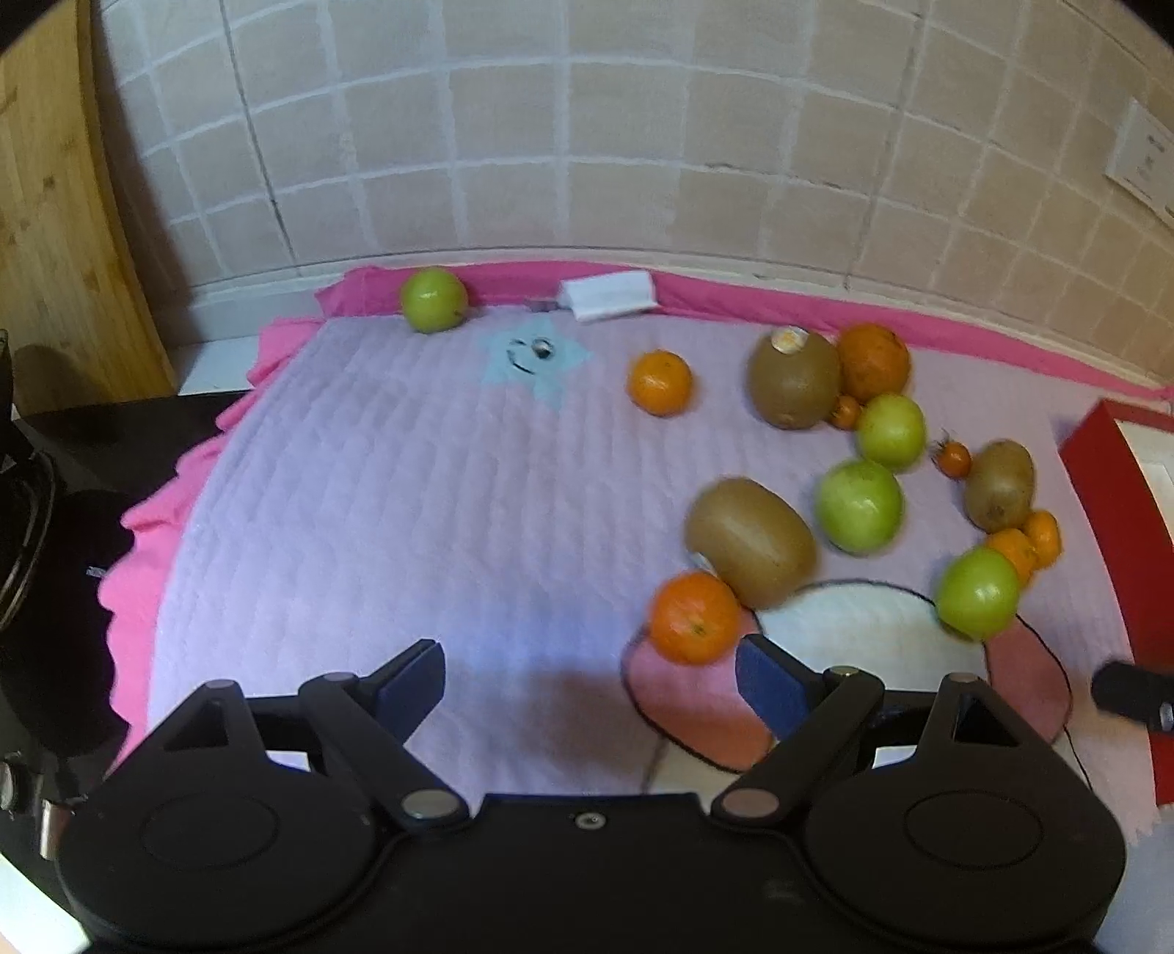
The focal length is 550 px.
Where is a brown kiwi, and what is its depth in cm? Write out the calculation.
Pixel: (743, 531)
Edge pixels: (700, 494), (800, 586)
Apparent size = √((800 − 700)² + (586 − 494)²) = 136 px
Actual size ≈ 6.3 cm
Distance from the camera = focal length × actual size ÷ apparent size = 550 × 6.3 ÷ 136 = 25.5 cm
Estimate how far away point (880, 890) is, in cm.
4.1
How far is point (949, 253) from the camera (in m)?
0.340
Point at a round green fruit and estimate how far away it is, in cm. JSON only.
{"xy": [434, 299], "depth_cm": 33.8}
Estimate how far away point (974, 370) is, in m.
0.363
